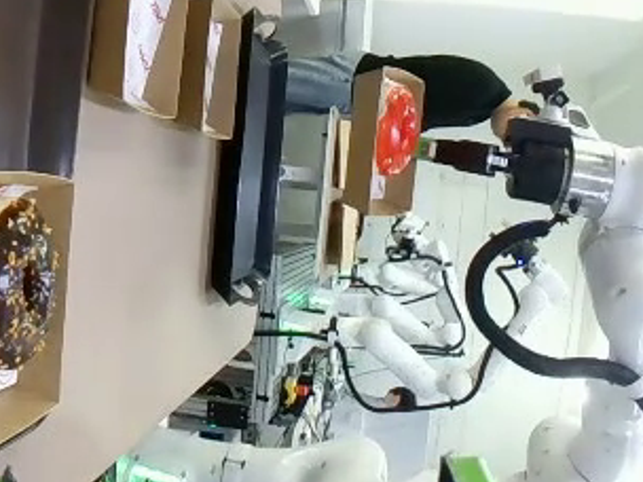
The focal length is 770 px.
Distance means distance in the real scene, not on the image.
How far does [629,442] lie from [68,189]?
2.398 ft

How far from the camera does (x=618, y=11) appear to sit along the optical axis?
4.373 m

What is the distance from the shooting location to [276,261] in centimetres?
279.8

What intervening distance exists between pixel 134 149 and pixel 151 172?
5.0 centimetres

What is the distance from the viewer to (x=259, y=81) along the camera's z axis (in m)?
1.063

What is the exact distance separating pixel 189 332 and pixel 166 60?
347 mm

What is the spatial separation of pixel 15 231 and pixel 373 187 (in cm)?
40.0

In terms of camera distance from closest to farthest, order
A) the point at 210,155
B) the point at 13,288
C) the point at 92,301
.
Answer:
the point at 13,288, the point at 92,301, the point at 210,155

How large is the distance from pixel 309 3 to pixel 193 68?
3.543 feet

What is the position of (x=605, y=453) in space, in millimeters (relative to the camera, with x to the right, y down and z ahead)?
(353, 260, 877)

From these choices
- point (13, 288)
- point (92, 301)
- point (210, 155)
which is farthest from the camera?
point (210, 155)

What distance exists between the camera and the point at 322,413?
303.8 cm

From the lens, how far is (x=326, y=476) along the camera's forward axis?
3.669ft

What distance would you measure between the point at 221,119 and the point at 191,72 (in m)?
0.139

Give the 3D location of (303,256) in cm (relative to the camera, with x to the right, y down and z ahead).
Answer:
(-6.4, 5.8, 279.3)

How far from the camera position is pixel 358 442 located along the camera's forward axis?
117.8 cm

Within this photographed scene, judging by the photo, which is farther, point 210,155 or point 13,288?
point 210,155

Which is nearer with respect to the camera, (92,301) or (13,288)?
(13,288)

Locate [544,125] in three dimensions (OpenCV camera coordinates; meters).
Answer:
(0.233, -0.118, 0.770)

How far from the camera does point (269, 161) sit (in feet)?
3.933

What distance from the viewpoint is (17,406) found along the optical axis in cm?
41.4

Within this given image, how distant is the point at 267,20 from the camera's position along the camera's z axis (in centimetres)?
107.9
